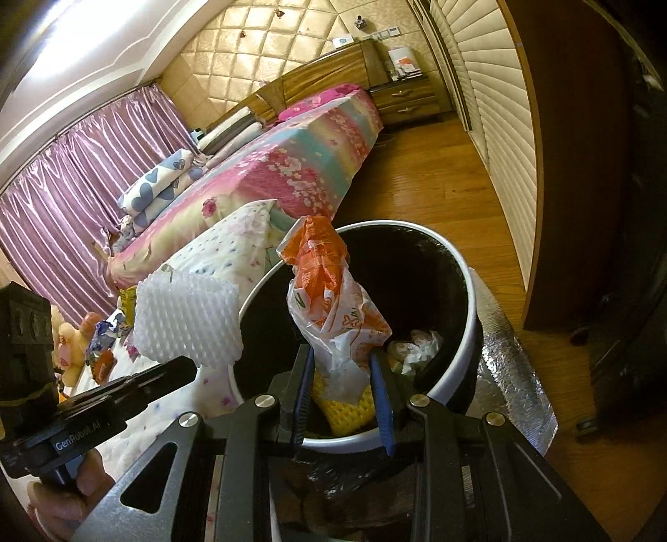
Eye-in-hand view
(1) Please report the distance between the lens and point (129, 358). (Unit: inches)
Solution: 9.5 in
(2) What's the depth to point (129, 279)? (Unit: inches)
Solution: 45.9 in
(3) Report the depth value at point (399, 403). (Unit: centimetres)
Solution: 7.6 cm
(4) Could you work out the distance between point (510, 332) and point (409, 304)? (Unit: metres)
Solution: 0.198 m
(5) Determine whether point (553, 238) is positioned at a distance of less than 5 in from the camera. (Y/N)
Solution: N
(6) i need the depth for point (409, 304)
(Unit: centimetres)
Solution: 25.7 cm
